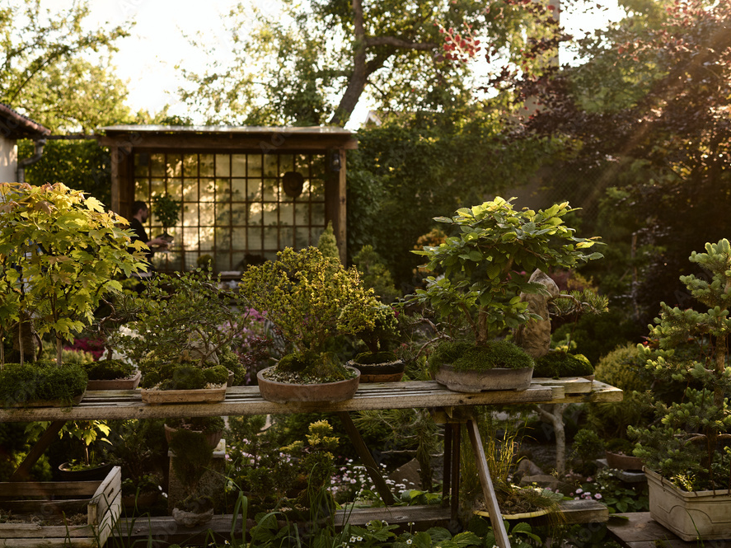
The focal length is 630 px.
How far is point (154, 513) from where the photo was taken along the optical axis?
3613mm

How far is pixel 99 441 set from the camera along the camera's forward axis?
400cm

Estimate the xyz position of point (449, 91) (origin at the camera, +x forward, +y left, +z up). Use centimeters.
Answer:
(1319, -176, 381)

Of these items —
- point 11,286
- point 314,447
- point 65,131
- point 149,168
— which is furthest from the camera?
point 65,131

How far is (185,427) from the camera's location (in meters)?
3.63

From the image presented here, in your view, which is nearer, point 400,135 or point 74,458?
point 74,458

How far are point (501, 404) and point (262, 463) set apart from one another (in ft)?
4.51

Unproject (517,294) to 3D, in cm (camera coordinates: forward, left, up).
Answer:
(316, -76, -10)

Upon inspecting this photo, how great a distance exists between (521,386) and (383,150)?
343 inches

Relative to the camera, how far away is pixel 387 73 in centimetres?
1469

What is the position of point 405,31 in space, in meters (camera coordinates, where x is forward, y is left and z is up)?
(14.02, -0.90, 5.39)

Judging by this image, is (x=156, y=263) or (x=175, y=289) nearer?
(x=175, y=289)

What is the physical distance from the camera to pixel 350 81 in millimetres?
13996

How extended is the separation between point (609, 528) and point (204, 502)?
2318 millimetres

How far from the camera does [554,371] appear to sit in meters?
3.54

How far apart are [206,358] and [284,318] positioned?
1.59 feet

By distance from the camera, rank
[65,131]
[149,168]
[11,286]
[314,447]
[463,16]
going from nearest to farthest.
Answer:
[11,286]
[314,447]
[149,168]
[463,16]
[65,131]

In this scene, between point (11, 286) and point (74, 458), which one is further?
point (74, 458)

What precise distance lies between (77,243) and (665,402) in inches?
183

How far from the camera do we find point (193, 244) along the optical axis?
11177 millimetres

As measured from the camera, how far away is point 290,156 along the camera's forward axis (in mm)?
11284

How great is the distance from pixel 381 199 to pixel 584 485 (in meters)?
7.28

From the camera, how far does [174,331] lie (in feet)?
10.6
